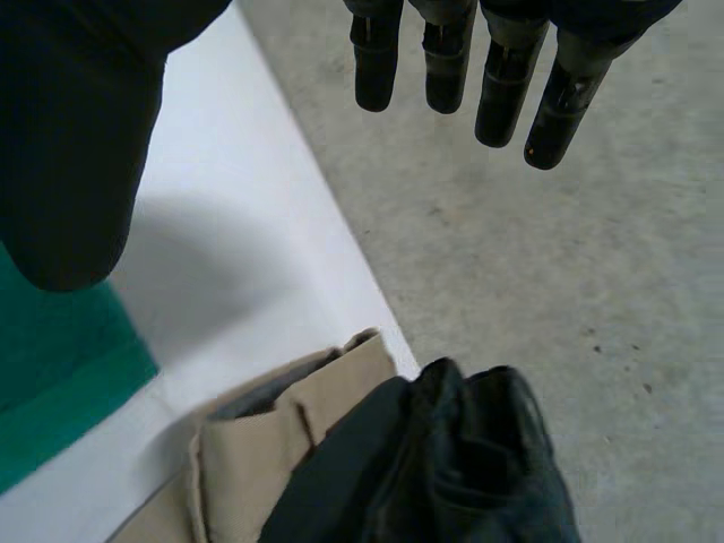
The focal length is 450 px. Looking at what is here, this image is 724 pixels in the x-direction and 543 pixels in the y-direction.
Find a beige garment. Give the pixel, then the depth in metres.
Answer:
[273, 442], 0.149 metres

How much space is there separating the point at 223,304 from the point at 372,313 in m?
0.267

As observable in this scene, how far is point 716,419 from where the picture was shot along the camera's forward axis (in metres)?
0.513

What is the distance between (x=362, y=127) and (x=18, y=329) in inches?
17.37

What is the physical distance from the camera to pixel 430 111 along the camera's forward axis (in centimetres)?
51.0

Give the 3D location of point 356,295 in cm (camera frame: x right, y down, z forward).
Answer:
(-0.1, 3.0, 48.4)

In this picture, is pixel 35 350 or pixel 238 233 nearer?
pixel 35 350

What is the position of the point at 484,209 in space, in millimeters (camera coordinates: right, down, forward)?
(148, -68, 521)

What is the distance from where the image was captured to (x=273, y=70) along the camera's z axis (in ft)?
1.774

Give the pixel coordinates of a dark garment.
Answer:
(453,454)

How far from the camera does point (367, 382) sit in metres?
0.241

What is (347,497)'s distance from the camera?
156 millimetres

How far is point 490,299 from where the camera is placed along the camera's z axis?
544 millimetres

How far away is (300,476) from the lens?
0.516ft

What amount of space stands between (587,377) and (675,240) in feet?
0.608

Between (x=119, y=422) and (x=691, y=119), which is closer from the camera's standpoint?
(x=119, y=422)

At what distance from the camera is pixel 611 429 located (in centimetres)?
54.6

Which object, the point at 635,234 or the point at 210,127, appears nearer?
the point at 210,127

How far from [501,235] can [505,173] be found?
0.235 ft
